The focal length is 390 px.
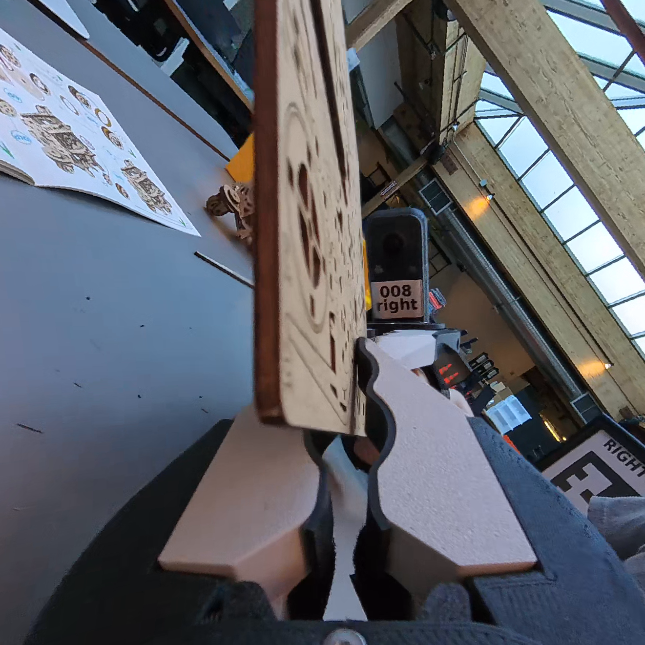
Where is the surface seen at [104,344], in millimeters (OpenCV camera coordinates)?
(-92, 13, 178)

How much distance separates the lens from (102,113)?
0.364 m

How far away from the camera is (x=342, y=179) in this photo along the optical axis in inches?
4.87

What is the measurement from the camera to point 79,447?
0.134m

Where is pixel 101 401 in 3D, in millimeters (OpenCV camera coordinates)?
(-83, 33, 154)

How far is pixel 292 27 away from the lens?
0.071 m

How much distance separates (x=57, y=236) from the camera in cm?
20.5

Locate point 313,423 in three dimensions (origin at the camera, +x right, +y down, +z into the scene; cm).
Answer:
(-0.1, 1.8, 6.6)

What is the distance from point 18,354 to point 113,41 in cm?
56.2

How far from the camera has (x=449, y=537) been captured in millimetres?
61

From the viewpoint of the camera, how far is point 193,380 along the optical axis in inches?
8.31

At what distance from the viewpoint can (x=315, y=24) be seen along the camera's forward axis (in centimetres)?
9.3

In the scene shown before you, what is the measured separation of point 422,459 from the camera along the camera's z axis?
0.079 metres

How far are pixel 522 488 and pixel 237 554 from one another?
54 mm

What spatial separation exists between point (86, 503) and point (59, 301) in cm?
9.0
